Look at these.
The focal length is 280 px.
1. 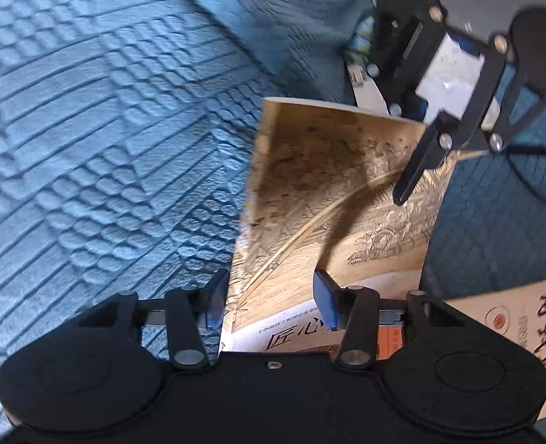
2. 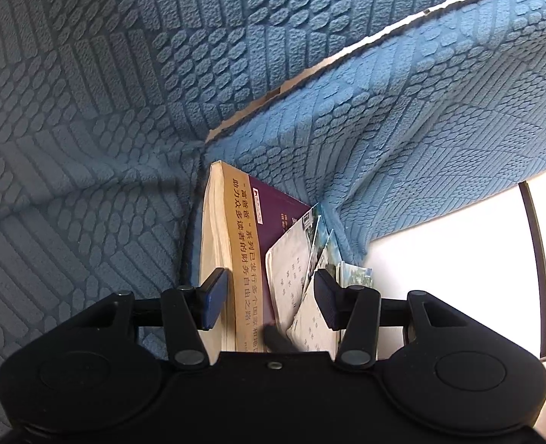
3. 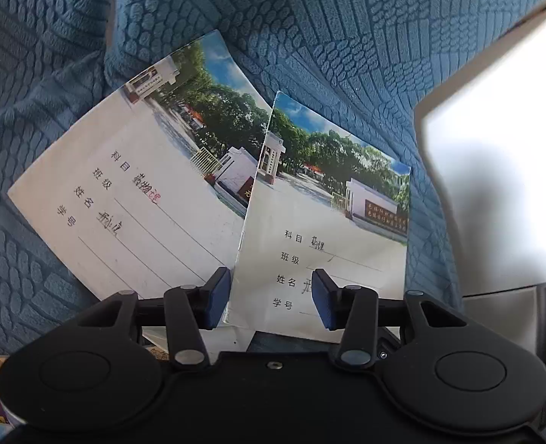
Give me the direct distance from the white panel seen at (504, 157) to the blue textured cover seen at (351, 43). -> 0.283 meters.
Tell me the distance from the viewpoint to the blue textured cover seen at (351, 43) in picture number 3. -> 0.212 meters.
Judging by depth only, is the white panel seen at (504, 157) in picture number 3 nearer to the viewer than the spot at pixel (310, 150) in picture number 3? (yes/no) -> No.
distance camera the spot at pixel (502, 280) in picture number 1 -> 0.194 meters.
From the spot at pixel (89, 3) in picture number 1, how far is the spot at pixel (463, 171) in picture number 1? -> 0.372 meters.
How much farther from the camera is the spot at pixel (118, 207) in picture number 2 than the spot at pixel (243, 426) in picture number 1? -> 0.123 meters.
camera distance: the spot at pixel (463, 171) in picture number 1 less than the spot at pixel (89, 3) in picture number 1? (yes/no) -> No.
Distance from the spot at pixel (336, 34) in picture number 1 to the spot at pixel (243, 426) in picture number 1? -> 0.415 meters.
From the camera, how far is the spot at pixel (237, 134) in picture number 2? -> 0.219 meters.
